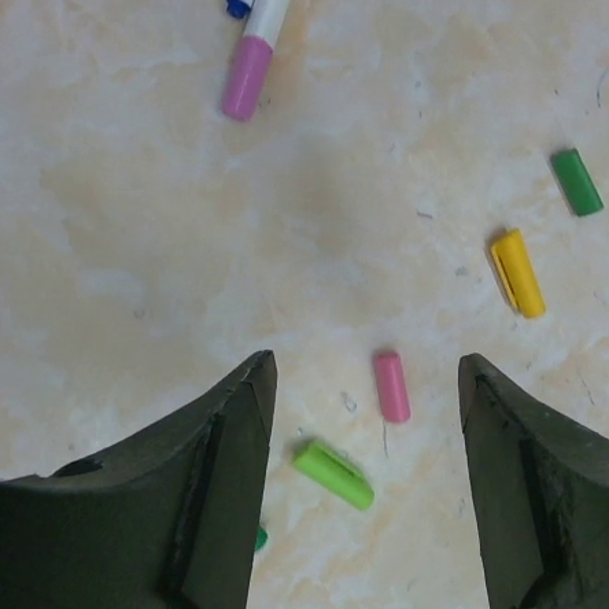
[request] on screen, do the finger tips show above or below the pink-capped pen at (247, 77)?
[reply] below
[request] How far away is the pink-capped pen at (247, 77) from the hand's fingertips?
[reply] about 130 mm
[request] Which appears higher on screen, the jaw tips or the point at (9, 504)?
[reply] the jaw tips
